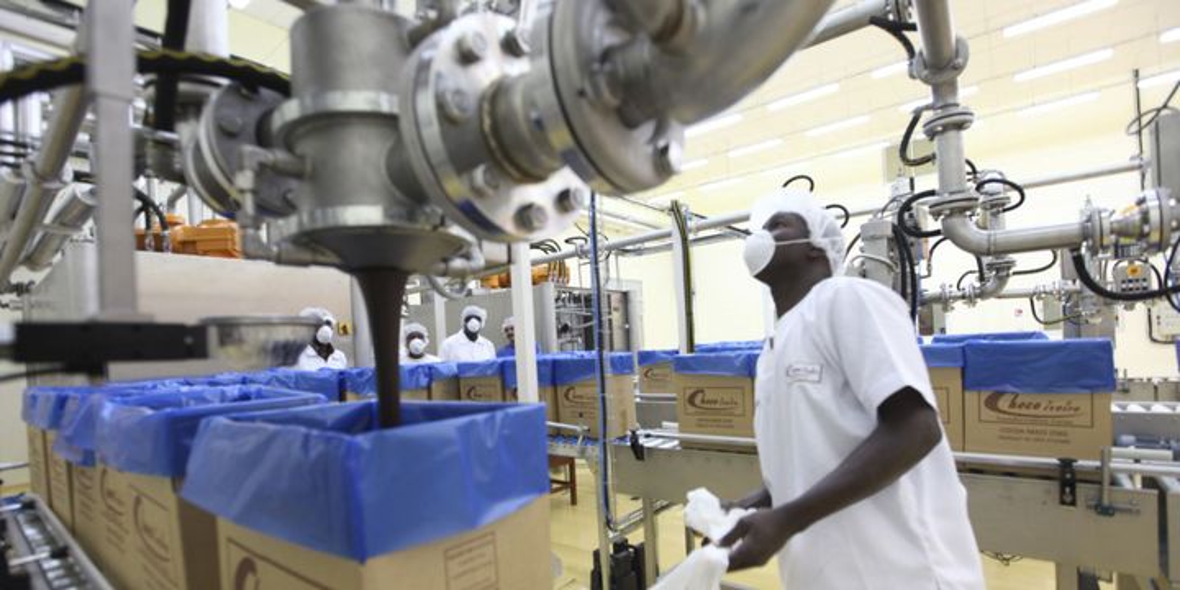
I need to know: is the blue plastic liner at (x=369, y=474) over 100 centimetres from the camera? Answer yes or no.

no

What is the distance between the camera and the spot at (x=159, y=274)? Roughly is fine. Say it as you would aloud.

one hundred eighty-five centimetres

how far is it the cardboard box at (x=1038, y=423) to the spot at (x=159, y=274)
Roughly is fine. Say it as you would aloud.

two hundred fifty-four centimetres

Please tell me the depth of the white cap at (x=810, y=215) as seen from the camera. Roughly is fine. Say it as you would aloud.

one hundred sixty-three centimetres

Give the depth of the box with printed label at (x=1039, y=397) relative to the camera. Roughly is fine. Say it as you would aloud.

two hundred seven centimetres

